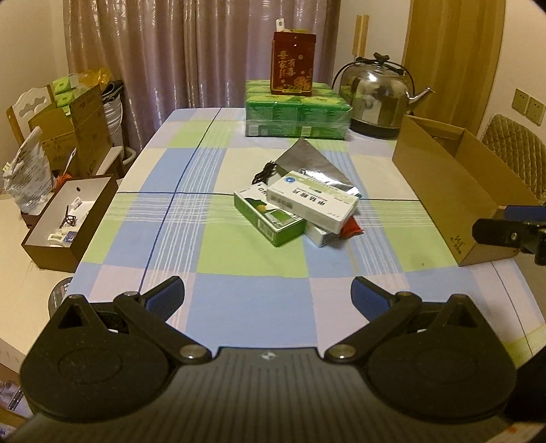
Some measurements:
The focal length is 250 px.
The red carton at (x=292, y=63) has a depth from the camera of 0.531 meters.
The camera depth at the open cardboard box at (x=454, y=191) is 0.344 meters.
Seen from the camera, the white medicine box at (x=312, y=201) lies at a depth of 0.348 meters.
As far as I can tell, the silver foil pouch at (x=312, y=164) is 0.429 meters from the camera.
The estimated depth of the smaller white box at (x=319, y=235) from the camera is 0.349 meters.
The distance of the green wrapped pack at (x=297, y=114) from the open cardboard box at (x=454, y=191) is about 0.389 meters.
Of the pair pixel (x=302, y=130) and the green box at (x=268, y=216), the one farther out is pixel (x=302, y=130).
In this image, the depth of the green wrapped pack at (x=297, y=114) is roughly 0.571 meters.
